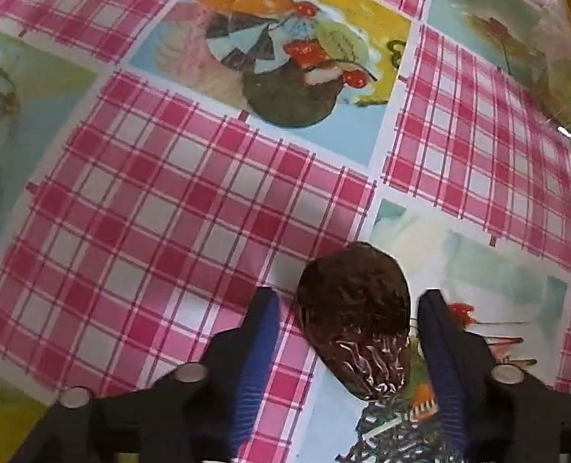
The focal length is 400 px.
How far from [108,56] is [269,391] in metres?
0.151

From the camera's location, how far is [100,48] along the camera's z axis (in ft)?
0.496

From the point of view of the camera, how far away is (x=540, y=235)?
0.172m

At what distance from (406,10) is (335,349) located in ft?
0.658

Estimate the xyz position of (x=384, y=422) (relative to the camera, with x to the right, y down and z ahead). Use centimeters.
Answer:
(3.5, 7.4, 13.7)

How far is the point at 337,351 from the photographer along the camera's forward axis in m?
0.119

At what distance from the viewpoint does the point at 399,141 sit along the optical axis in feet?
0.557

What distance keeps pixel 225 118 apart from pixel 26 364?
12.2cm

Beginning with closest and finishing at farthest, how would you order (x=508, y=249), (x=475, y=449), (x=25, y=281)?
(x=475, y=449)
(x=25, y=281)
(x=508, y=249)

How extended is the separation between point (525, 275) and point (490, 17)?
196 millimetres

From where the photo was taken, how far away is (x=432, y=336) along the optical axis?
98 mm

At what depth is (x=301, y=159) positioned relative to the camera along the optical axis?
157 mm

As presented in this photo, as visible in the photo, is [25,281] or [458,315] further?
[458,315]

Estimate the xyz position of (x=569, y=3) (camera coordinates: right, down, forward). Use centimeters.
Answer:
(17.5, -14.2, 17.2)

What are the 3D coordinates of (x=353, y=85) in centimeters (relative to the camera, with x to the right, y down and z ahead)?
(3.0, -6.7, 17.3)

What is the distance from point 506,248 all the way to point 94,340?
17.6 cm

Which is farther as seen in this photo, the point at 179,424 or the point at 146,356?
the point at 146,356

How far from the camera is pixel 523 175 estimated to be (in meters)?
0.181

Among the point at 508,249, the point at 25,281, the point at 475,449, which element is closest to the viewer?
the point at 475,449

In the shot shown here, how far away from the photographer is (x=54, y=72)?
144 millimetres

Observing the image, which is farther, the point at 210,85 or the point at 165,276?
the point at 210,85

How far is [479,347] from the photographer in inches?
3.34
